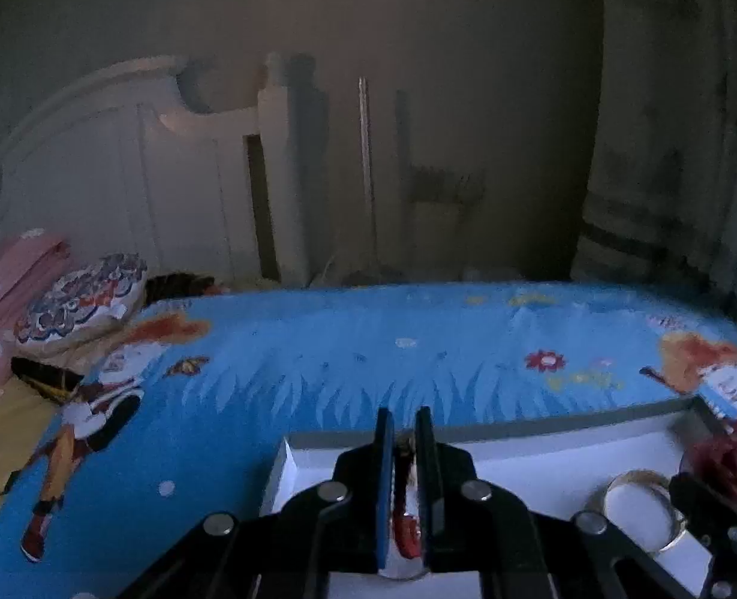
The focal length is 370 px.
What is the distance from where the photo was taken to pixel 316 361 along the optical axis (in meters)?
0.32

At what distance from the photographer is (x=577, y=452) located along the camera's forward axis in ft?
0.64

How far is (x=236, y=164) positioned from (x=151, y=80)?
0.37 m

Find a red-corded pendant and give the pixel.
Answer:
(406,526)

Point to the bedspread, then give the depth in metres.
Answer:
(346, 354), 0.330 metres

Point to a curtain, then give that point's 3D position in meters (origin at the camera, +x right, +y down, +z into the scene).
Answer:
(676,174), at (0.532, -0.240, 0.457)

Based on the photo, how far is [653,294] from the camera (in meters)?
0.40

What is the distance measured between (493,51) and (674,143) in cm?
45.5

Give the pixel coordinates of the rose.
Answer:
[724,463]

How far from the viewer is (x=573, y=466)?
0.609 ft

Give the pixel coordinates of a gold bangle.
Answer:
[643, 511]

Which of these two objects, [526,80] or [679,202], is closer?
[679,202]

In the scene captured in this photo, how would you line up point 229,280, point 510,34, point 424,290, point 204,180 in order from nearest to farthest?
point 424,290, point 510,34, point 204,180, point 229,280

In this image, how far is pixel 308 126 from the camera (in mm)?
798

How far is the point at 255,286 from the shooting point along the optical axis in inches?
35.85

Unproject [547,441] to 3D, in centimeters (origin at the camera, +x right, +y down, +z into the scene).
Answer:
(10.9, 8.7, 19.6)

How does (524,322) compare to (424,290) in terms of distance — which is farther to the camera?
(424,290)

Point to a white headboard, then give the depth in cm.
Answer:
(125, 174), 82.8 cm

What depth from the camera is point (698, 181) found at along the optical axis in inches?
16.07

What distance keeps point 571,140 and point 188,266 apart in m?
1.04

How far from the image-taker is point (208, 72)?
2.445ft

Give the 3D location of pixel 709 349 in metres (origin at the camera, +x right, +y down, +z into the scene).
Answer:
(0.373, 0.047, 0.274)

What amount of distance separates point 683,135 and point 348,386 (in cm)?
67.5
